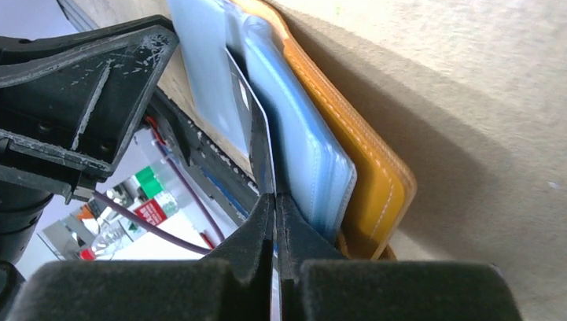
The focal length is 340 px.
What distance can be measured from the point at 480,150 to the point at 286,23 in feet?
0.227

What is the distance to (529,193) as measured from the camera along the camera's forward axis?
0.249ft

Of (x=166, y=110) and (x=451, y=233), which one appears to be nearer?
(x=451, y=233)

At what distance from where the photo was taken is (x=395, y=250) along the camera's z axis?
0.136m

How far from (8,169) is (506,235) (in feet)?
0.687

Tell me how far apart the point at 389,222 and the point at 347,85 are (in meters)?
0.042

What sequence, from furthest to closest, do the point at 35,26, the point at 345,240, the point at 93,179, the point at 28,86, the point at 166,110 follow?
1. the point at 35,26
2. the point at 166,110
3. the point at 93,179
4. the point at 28,86
5. the point at 345,240

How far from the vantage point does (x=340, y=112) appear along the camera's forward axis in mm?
95

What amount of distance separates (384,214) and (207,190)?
299 millimetres

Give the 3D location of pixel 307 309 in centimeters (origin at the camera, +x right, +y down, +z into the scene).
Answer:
(0.2, 1.5, 3.3)

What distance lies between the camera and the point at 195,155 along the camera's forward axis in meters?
0.329

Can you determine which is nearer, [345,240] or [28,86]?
[345,240]

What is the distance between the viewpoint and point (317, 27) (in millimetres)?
101

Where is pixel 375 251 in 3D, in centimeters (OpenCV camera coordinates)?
(2.8, 2.8, 10.5)

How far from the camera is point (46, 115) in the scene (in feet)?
0.567

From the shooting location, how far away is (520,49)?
0.062 m

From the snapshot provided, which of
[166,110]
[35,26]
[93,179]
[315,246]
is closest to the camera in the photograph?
[315,246]

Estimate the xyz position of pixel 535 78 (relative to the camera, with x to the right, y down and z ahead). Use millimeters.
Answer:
(46, -15, 62)

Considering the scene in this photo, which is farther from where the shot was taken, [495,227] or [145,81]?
[145,81]

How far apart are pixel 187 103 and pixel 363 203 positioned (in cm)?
20.3

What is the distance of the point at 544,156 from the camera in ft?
0.226

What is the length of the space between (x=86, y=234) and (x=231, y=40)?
3.856 feet

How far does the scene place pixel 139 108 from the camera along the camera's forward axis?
184 millimetres
